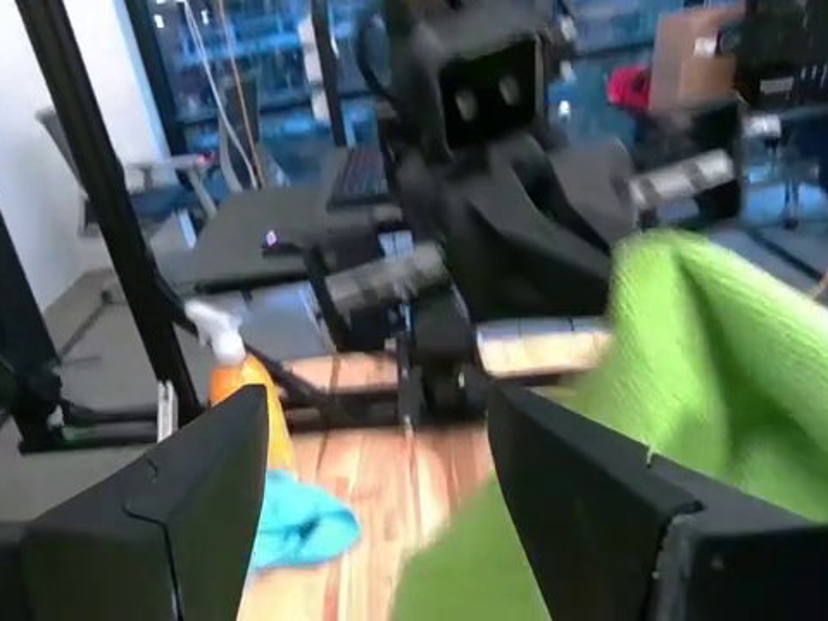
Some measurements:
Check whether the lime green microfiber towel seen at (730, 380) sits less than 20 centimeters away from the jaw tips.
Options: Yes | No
Yes
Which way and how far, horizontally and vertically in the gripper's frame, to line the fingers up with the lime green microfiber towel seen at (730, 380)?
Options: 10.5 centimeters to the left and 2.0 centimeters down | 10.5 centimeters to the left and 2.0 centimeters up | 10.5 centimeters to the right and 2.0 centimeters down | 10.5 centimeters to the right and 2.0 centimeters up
10.5 centimeters to the right and 2.0 centimeters down
